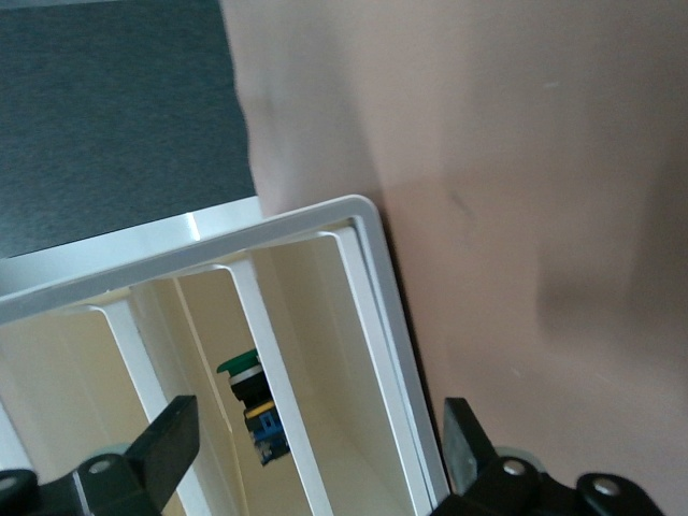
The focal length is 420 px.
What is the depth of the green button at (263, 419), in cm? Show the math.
Physical size ~ 7.9 cm
Edge pixels: (234, 357), (281, 456)
Size in pixels = sqrt((281 - 234)**2 + (456 - 357)**2) = 110 px
Distance from the camera = focal length * physical size / size in pixels = 420 * 7.9 / 110 = 30.2 cm
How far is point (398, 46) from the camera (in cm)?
19.4
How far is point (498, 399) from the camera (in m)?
0.20
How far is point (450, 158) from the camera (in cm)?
18.2
